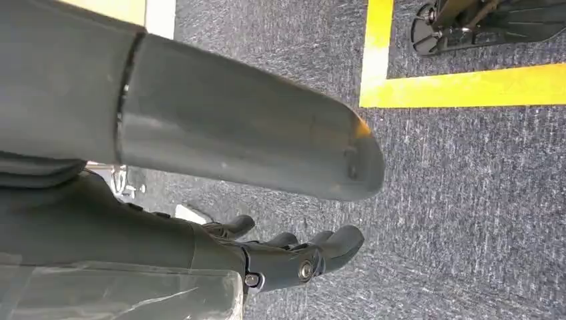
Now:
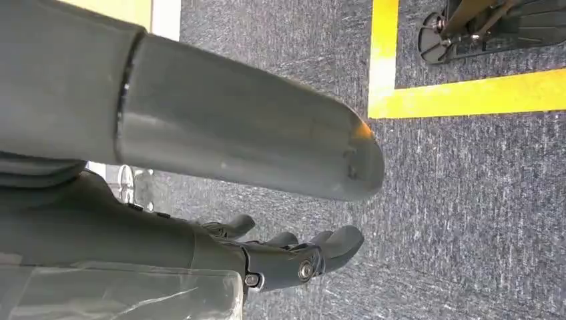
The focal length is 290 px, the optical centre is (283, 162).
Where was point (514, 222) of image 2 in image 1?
[491, 211]
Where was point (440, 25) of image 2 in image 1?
[432, 16]
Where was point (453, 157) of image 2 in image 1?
[438, 148]
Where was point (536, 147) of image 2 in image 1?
[517, 140]
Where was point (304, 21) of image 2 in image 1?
[300, 6]
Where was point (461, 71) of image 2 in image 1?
[451, 63]
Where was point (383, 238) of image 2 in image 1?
[368, 224]
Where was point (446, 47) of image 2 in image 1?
[437, 38]
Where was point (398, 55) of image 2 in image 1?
[391, 45]
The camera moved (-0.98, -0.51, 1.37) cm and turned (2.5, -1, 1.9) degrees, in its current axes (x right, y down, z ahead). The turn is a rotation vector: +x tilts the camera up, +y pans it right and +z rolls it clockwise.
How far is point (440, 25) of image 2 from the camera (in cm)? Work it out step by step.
In image 1: (432, 16)
Lens distortion: small
Without the rotation = (432, 16) rotated by (-2.5, 1, -1.9) degrees = (431, 25)
Disparity in x = 431 − 440 = -9 px, too small to triangulate
Estimated depth ≈ 51.5 cm
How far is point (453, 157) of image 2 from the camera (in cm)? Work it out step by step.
In image 1: (438, 148)
Lens distortion: small
Without the rotation = (438, 148) rotated by (-2.5, 1, -1.9) degrees = (444, 155)
Disparity in x = 444 − 453 = -9 px, too small to triangulate
Estimated depth ≈ 58.7 cm
